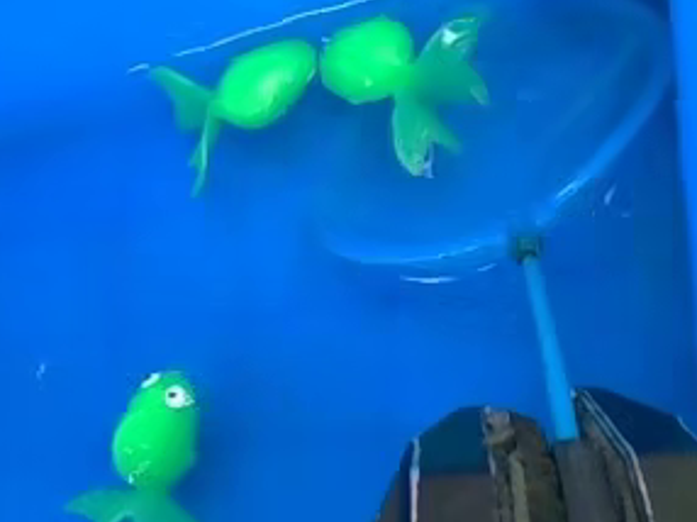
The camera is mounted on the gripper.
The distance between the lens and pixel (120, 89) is 8.9 inches.
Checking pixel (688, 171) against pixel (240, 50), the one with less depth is pixel (688, 171).
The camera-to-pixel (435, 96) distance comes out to 7.4 inches.
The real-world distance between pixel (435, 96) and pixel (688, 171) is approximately 3.4 inches.
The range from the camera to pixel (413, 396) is 6.7 inches.
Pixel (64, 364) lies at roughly 8.3 inches from the camera.
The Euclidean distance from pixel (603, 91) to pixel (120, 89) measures 4.3 inches.
